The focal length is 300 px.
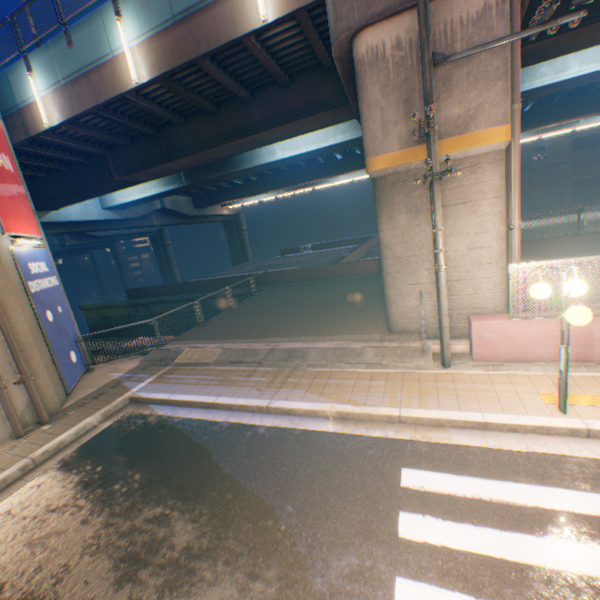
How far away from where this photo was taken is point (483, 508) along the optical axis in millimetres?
3900

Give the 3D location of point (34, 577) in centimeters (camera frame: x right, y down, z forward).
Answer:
(-358, 374, 404)

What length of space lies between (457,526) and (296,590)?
2078 mm

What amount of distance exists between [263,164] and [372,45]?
41.0ft

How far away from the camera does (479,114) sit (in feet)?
22.3

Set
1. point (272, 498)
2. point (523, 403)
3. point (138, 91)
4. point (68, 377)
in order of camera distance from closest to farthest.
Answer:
point (272, 498) → point (523, 403) → point (68, 377) → point (138, 91)

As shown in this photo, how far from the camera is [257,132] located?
42.1 ft

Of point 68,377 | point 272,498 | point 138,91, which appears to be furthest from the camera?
point 138,91

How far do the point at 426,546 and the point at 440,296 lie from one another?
14.7 feet

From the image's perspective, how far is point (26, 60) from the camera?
11672 millimetres

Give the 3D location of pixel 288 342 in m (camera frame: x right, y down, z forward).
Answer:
(-0.37, 1.36, 9.55)

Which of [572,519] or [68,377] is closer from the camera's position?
[572,519]

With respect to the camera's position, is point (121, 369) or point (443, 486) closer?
point (443, 486)

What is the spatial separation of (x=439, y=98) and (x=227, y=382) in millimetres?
8723

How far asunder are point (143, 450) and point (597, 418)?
8.21 meters

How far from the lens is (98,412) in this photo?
305 inches

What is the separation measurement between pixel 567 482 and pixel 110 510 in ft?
22.5

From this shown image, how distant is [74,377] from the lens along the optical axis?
9.54m

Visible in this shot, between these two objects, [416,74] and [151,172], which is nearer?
[416,74]

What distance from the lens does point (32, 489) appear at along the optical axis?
18.7ft

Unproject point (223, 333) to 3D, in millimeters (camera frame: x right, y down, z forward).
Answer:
(-3040, 1324, 11938)

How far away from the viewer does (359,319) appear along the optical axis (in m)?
10.8

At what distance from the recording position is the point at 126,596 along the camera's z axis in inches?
143
